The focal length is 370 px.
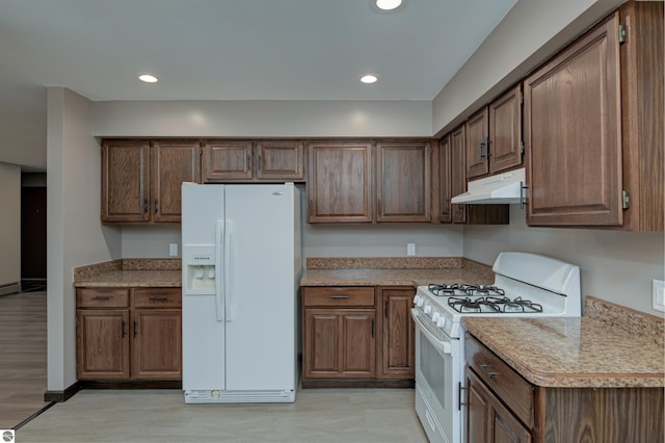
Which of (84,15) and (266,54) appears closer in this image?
(84,15)

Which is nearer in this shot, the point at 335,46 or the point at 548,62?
the point at 548,62

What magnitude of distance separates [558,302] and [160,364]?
9.43 ft

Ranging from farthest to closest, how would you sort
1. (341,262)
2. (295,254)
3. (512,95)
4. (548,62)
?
(341,262)
(295,254)
(512,95)
(548,62)

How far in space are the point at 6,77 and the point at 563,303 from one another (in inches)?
156

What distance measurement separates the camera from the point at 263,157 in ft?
10.9

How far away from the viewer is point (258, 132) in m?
3.26

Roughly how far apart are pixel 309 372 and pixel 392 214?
152 cm

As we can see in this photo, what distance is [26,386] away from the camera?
10.2ft

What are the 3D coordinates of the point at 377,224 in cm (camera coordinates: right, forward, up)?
(41, 339, -2)

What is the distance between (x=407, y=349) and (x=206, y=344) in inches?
62.0

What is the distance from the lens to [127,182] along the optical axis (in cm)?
335

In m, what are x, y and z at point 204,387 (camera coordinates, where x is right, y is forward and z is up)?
(-0.96, 2.78, -1.24)

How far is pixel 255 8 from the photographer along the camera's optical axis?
1.87m

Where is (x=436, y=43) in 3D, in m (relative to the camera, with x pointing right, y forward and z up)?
(0.63, 2.24, 1.08)

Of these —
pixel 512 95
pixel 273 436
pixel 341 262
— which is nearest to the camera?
pixel 512 95

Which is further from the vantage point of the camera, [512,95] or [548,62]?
[512,95]

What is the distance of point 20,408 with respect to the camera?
2.74 metres

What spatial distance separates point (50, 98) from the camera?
292cm

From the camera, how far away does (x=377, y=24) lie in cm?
203

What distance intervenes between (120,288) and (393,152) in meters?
2.57

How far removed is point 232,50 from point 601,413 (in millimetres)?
2517

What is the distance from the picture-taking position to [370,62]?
252 centimetres
